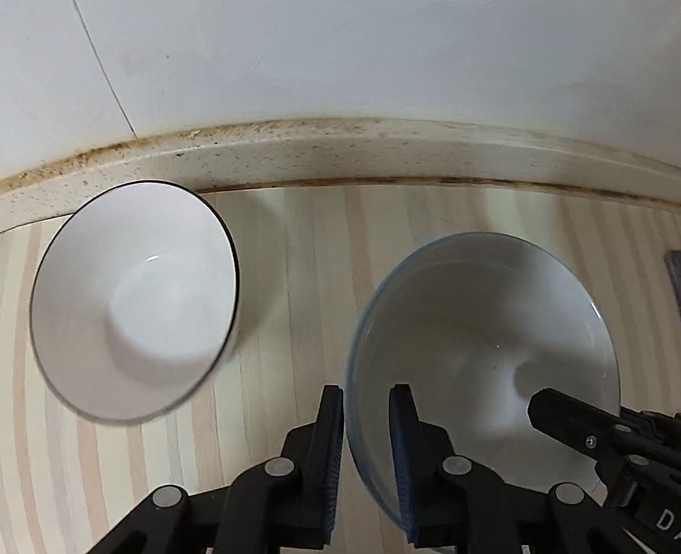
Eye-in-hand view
<question>The striped counter seen at x=288, y=263 or the blue-rimmed bowl seen at x=481, y=323: which one is nearer the camera?</question>
<answer>The blue-rimmed bowl.</answer>
<question>What's the range from the camera to the spot at pixel x=532, y=133? (Unit: cm)</question>
<answer>22.8 cm.</answer>
<question>How far is the black-rimmed bowl seen at x=136, y=299 from me, looking through this camera? (Unit: cm)</question>
<answer>20.4 cm.</answer>
<question>Estimate depth: the spot at pixel x=529, y=154. (Unit: cm)</question>
<answer>23.7 cm.</answer>
<question>what depth is the stained ledge seen at x=360, y=147 at
(Unit: cm)</question>
<answer>22.4 cm.</answer>
<question>Need the closer of the spot at pixel x=436, y=465 and the spot at pixel x=411, y=134 to the camera.</question>
<answer>The spot at pixel x=436, y=465.</answer>
